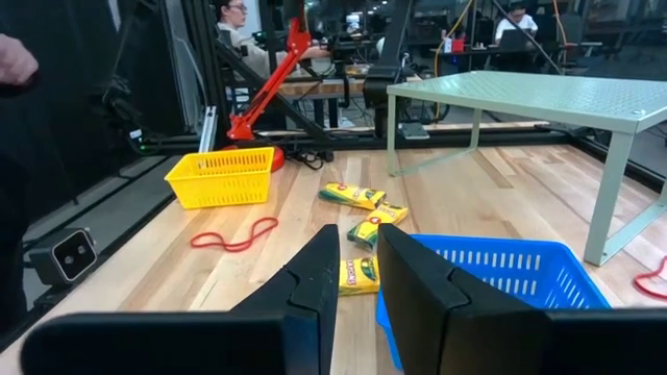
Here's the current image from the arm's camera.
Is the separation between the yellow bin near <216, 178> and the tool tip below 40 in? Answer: Yes.
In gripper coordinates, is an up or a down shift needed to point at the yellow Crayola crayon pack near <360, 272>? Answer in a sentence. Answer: For pointing at the yellow Crayola crayon pack near <360, 272>, the required vertical shift in the tool frame is down.
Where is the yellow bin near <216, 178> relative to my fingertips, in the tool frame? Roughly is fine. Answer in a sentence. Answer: The hand-frame displacement from the fingertips to the yellow bin near <216, 178> is 7 in left, 4 in down and 15 in forward.
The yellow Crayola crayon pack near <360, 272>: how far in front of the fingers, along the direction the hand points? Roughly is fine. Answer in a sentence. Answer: Only counting the approach direction, the yellow Crayola crayon pack near <360, 272> is forward of the fingertip plane by 7 in.
